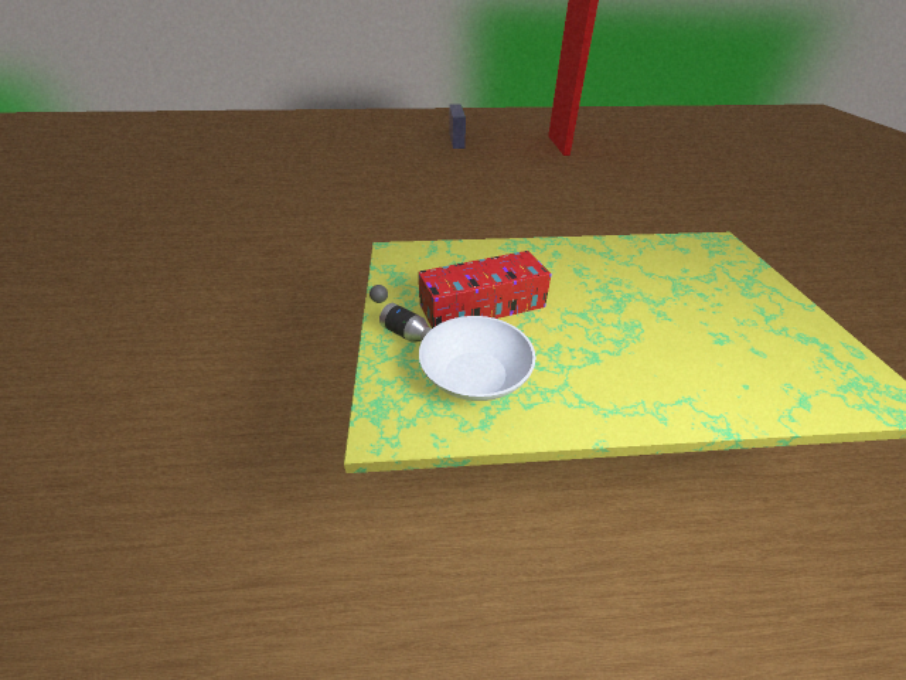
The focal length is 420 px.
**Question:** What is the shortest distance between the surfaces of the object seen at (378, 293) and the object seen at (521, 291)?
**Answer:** 2.7 inches

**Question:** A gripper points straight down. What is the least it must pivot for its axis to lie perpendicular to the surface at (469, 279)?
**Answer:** 0 deg

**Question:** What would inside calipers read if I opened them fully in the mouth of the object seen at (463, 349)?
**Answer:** 7.5 inches

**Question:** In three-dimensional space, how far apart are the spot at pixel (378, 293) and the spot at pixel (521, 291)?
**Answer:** 11.8 inches

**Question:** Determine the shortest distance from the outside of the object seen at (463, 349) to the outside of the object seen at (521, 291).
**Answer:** 1.3 inches

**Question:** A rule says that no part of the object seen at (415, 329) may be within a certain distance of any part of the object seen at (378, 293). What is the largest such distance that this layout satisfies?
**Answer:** 2.2 inches

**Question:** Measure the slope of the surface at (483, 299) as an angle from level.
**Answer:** 90 deg

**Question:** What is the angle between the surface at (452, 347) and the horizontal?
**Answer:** 42 deg

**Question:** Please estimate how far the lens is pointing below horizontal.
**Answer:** 42 deg

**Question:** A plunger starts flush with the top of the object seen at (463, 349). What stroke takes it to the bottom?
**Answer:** 2.0 inches

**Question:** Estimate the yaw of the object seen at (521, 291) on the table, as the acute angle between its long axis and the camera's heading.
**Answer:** 69 deg

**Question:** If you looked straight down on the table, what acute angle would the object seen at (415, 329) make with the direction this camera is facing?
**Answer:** 53 deg

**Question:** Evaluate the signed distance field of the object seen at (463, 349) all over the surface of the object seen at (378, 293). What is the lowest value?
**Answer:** 7.1 inches

